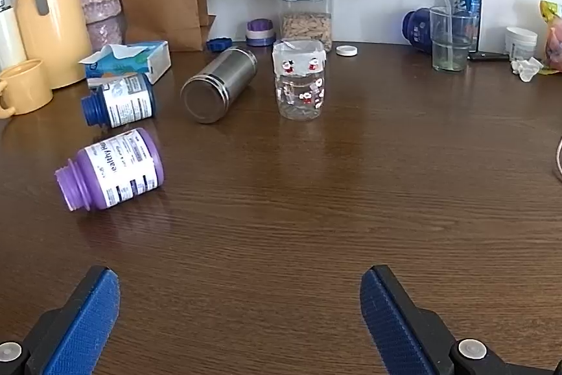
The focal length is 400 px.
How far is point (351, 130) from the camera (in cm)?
47.1
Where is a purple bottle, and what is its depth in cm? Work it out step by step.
Location: (118, 169)
Edge pixels: (97, 143), (122, 201)
Apparent size = sqrt((122 - 97)^2 + (201 - 143)^2) = 63 px
Physical size ≈ 6.0 cm
Depth = focal length * physical size / apparent size = 400 * 6.0 / 63 = 38.1 cm
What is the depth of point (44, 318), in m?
0.083
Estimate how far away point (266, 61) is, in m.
0.714
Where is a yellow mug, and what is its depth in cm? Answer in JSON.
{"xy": [24, 89], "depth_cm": 62.3}
